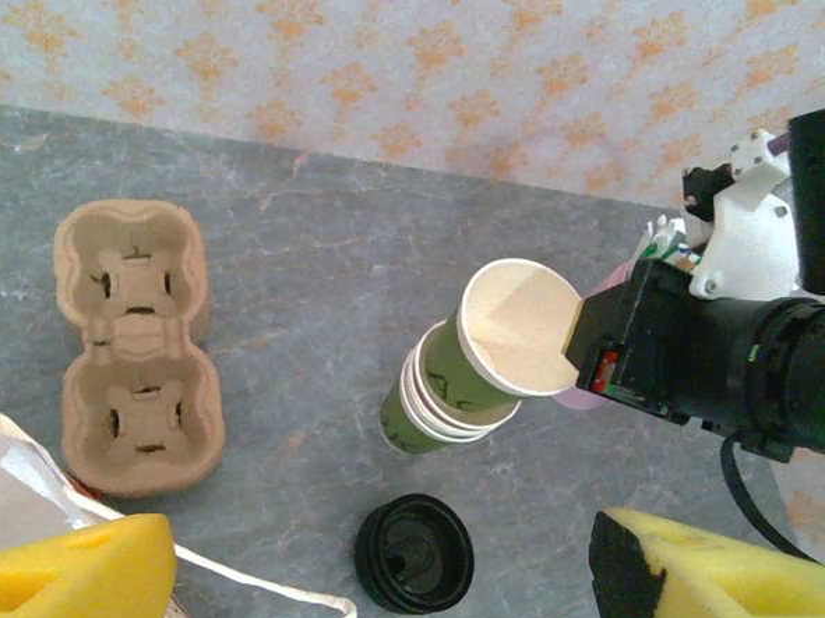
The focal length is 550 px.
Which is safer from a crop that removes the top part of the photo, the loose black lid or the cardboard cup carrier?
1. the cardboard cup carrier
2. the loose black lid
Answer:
2
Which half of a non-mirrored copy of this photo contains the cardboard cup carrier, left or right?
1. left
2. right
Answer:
1
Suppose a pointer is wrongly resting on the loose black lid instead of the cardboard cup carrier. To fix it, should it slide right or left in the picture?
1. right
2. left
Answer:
2
